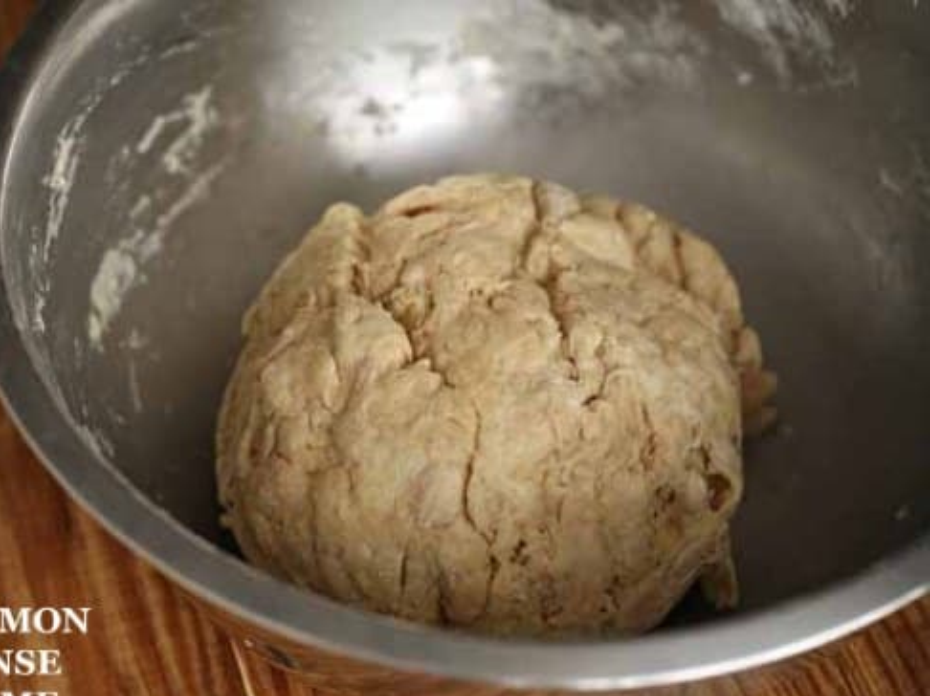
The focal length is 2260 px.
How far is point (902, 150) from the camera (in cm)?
69.5
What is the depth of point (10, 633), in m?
0.65
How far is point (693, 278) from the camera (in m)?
0.68
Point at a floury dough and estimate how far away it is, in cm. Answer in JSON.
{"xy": [496, 410], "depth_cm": 62.7}
